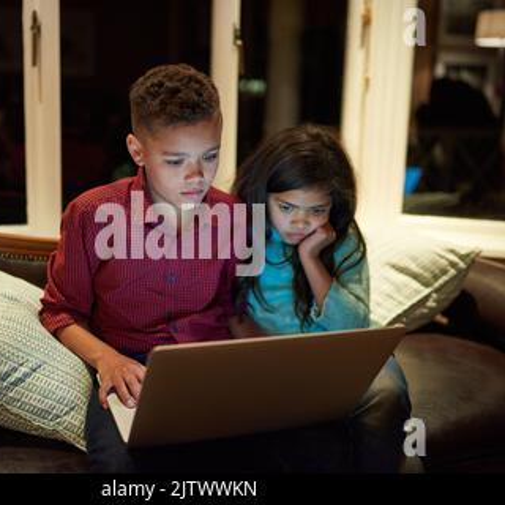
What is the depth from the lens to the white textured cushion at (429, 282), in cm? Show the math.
Edge pixels: (368, 253), (479, 253)
True size across the view ≈ 30.4 cm
Size in pixels = 479 − 368 = 111 px
Focal length ≈ 720 px
Distance from the camera = focal length × true size ÷ size in pixels = 720 × 30.4 ÷ 111 = 197.2 cm
